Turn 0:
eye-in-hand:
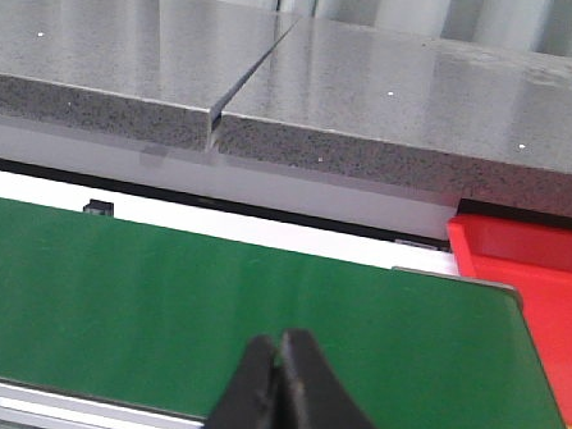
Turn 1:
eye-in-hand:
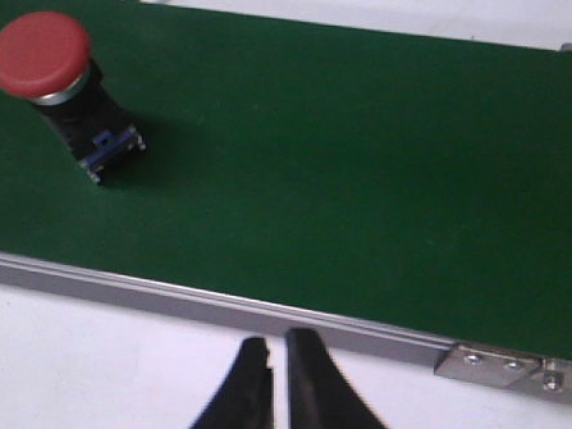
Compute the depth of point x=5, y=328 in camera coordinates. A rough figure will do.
34 cm, roughly.

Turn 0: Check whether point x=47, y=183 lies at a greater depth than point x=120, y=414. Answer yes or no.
yes

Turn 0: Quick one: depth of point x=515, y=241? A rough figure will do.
I'd estimate 55 cm.

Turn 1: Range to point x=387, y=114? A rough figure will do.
It's roughly 30 cm from the lens.

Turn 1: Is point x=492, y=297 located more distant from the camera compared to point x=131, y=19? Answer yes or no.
no

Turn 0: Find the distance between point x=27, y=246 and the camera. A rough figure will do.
35 cm, roughly.

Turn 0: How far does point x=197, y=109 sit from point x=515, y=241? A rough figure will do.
Roughly 29 cm in a straight line.

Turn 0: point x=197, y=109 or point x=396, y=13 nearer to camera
Looks like point x=197, y=109.

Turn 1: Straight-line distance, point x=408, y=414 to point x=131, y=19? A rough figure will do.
Close to 24 cm.

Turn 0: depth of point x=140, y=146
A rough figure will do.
Somewhere near 57 cm.

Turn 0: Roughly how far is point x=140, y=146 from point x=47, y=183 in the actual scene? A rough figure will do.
Around 9 cm.

